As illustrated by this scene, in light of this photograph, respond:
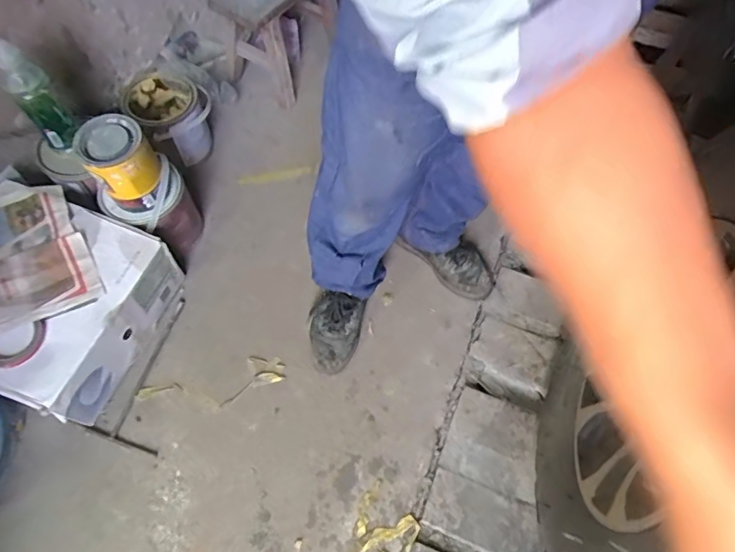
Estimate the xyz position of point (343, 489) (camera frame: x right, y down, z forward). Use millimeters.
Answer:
(-42, 385, 872)

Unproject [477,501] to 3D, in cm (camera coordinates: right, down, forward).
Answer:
(20.0, 41.0, 87.9)

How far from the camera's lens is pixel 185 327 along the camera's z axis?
1003 mm

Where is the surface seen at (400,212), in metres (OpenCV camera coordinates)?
(0.057, -0.108, 0.832)

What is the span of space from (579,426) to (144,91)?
1.170m

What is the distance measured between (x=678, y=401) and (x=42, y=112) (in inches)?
41.24

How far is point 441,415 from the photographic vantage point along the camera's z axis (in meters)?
0.942

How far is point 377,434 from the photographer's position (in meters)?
0.915

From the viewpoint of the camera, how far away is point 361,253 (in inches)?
34.39

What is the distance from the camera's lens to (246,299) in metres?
1.062

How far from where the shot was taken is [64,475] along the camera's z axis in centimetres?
87.3

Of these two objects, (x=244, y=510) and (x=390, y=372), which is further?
(x=390, y=372)

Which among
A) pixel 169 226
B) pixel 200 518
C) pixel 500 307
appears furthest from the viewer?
pixel 500 307

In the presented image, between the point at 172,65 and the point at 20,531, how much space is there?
42.02 inches

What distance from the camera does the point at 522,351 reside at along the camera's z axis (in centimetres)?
101.8

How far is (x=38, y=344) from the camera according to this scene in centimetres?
78.1

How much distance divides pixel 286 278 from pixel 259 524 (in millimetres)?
502

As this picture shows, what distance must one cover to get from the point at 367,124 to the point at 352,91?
42mm

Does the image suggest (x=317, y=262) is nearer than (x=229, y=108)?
Yes

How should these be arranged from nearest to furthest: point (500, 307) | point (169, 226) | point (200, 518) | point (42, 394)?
point (42, 394)
point (200, 518)
point (169, 226)
point (500, 307)

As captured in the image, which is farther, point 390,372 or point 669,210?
point 390,372

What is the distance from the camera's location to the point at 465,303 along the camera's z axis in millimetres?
1046

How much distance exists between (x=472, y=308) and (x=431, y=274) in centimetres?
11.5
